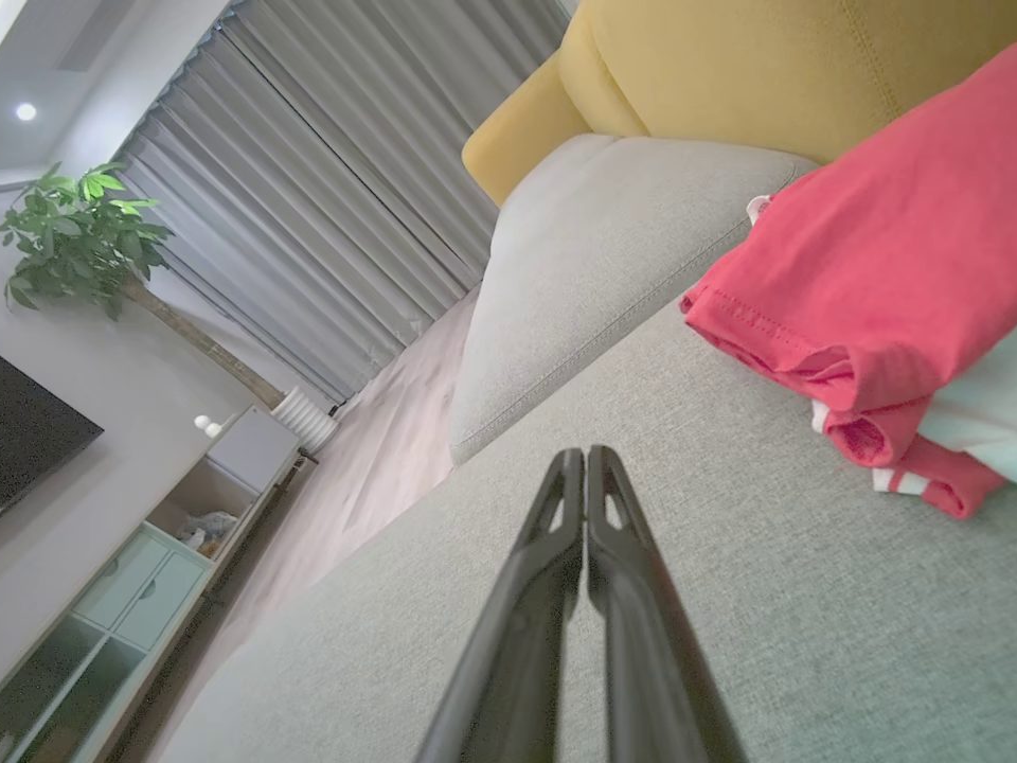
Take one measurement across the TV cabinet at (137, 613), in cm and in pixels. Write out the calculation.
Real size ≈ 34.3 cm
Opposite edges: (95, 577), (171, 642)
Size in pixels = √((171 - 95)² + (642 - 577)²) = 100 px
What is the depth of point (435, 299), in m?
3.72
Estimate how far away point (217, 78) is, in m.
2.96
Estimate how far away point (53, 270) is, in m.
2.48
